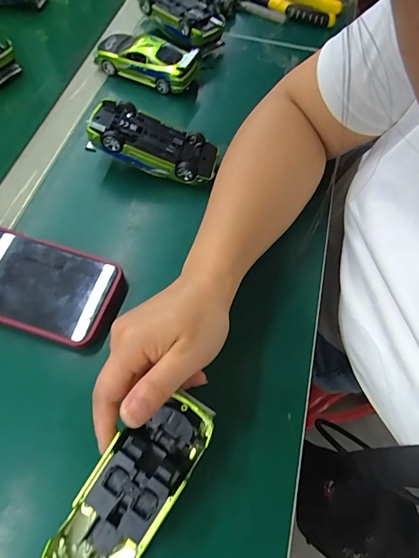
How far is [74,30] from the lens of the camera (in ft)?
1.901

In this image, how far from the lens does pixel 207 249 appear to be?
28.9 cm

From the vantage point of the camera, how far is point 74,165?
38.7 centimetres

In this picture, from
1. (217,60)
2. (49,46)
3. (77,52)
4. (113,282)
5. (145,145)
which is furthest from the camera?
(77,52)

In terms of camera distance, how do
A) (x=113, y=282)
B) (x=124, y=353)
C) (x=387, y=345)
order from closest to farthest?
(x=124, y=353) < (x=387, y=345) < (x=113, y=282)

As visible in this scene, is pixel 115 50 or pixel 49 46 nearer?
pixel 115 50

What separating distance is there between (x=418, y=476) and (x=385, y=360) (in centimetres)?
7.6

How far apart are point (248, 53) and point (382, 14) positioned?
0.852 feet

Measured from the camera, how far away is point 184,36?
1.485 ft

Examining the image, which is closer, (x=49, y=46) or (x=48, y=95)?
(x=48, y=95)

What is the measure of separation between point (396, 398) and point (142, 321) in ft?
0.609

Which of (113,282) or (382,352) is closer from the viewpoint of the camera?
(382,352)

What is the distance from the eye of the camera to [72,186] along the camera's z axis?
37.6cm

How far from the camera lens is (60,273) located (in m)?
0.310

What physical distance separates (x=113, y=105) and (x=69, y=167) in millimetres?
82

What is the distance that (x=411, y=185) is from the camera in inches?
9.96

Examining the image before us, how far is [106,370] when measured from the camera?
0.746 ft

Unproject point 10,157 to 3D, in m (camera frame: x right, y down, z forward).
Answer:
(-0.230, -0.141, 0.416)

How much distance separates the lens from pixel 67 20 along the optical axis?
529 mm

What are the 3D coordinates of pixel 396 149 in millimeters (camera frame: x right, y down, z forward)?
(139, -96, 266)

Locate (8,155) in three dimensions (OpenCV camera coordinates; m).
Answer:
(-0.232, -0.143, 0.414)

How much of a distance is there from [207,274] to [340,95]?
7.23 inches
